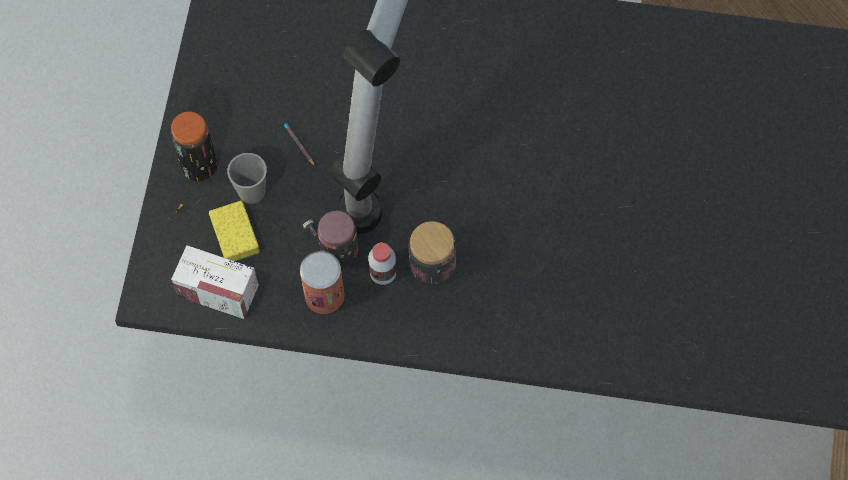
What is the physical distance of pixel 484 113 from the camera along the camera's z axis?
10.487 ft

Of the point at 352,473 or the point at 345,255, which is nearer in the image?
the point at 345,255

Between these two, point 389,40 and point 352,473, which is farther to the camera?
point 352,473

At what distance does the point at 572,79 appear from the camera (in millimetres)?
3221

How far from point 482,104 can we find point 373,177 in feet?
1.118

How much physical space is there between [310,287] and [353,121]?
0.302 m

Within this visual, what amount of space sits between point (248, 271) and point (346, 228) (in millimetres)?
176

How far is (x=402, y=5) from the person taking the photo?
2731mm

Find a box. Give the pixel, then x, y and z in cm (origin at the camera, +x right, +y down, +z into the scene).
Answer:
[215,282], at (-34.2, 7.0, 299.1)

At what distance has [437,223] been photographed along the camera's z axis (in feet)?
9.856

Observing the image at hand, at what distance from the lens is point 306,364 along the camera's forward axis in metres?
3.950

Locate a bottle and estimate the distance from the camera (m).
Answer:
[382,264], 3.005 m

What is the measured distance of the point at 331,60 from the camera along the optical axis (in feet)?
10.636

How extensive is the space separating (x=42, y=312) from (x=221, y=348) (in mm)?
406

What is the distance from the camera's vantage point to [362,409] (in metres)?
3.908

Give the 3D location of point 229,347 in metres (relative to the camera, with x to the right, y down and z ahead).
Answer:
(-0.423, 0.234, 3.968)

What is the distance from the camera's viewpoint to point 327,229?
3.005 metres

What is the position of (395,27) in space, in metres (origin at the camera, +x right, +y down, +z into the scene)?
(-0.042, -0.316, 2.711)
